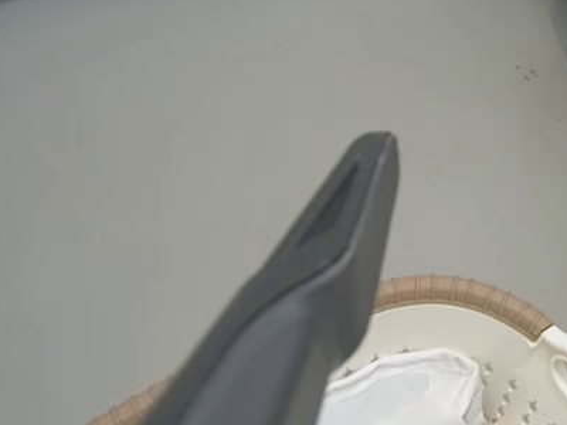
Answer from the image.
From this vantage point, how far off is the surface at x=31, y=395? Round it.
17 inches.
From this vantage point, how far off is the surface at x=562, y=319? Round it.
17 inches.
From this vantage point, how far off is the surface at x=38, y=129? Round it.
21 inches.
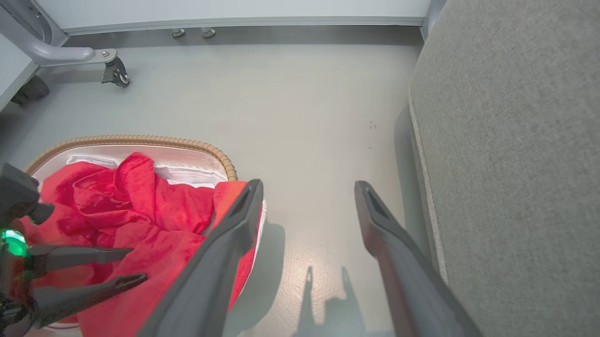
From this vantage point, how far off is the surface at x=188, y=206? Round it.
12 inches.
From this vantage point, how far off is the surface at x=325, y=181? Round it.
16 inches.
From this vantage point, how far off is the castor at x=114, y=75? Round it.
20 inches.
